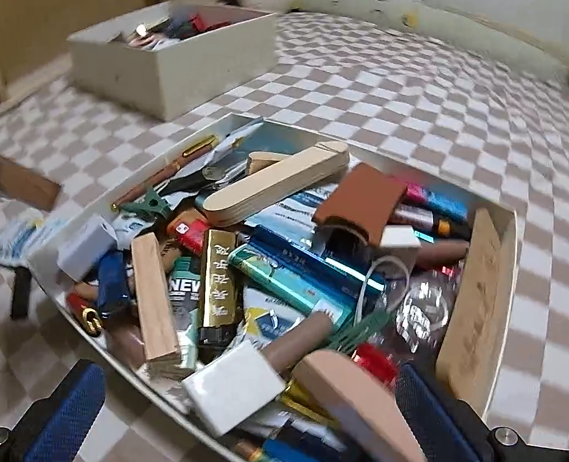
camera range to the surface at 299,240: 23 cm.
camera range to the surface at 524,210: 32 cm.
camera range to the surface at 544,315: 23 cm.
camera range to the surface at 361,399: 14 cm.
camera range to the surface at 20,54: 62 cm.
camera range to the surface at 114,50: 42 cm.
